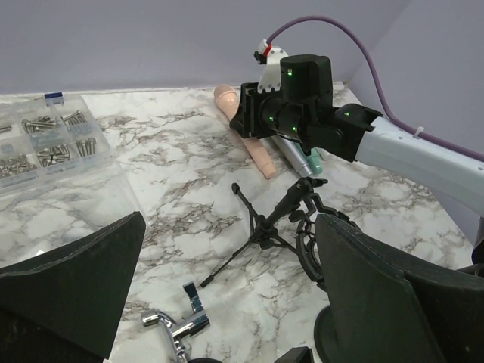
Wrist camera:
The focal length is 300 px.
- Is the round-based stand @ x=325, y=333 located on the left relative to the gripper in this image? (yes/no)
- No.
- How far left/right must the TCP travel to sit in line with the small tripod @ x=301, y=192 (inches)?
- Around 3.0 inches to the right.
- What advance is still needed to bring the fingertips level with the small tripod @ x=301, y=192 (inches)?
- Around 5.6 inches to go.
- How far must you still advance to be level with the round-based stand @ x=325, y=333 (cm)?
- Roughly 3.5 centimeters ahead of the tips.
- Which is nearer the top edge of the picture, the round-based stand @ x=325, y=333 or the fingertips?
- The fingertips are nearer the top of the picture than the round-based stand @ x=325, y=333.
